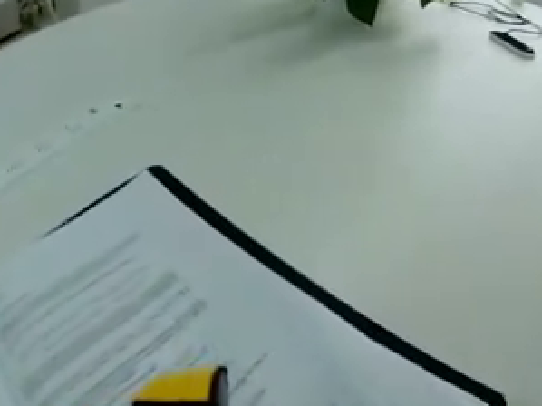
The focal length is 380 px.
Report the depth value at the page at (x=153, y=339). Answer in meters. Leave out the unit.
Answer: 0.205
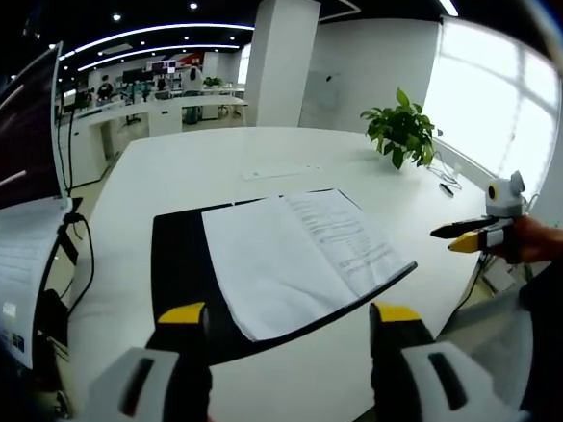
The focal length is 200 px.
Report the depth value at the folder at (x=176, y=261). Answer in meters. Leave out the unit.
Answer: 0.306
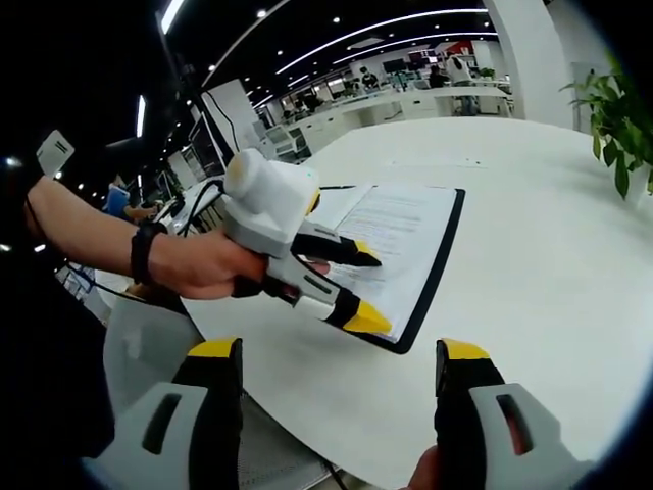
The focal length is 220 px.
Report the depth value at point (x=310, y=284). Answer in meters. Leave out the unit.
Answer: 0.179
